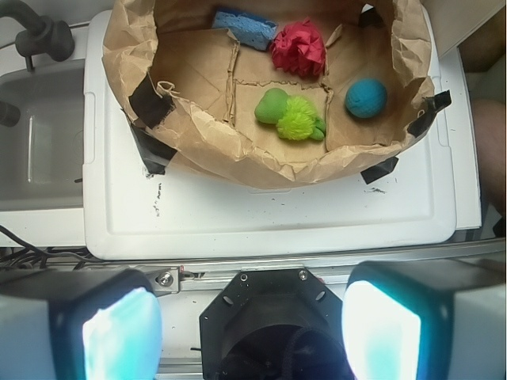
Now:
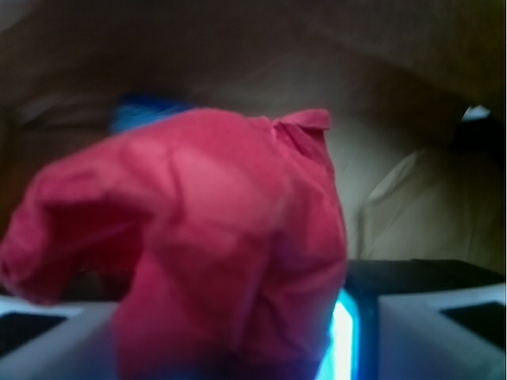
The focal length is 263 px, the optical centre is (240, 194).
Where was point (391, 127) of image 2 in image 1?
[333, 19]
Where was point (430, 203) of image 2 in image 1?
[351, 49]
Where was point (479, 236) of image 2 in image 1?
[373, 60]
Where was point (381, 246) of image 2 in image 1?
[333, 69]
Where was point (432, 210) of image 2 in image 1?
[352, 52]
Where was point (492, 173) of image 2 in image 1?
[375, 32]
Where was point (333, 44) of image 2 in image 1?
out of view
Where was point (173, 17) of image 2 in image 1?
out of view
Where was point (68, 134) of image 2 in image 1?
[176, 35]
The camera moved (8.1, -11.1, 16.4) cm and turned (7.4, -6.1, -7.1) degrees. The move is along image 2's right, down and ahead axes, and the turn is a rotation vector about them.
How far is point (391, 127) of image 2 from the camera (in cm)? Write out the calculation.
Match in image 1: (333, 19)
Lens distortion: too large to triangulate
Estimated depth ≈ 12.7 cm
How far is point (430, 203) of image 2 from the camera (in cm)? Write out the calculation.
Match in image 1: (351, 49)
Lens distortion: too large to triangulate
Estimated depth ≈ 11.8 cm
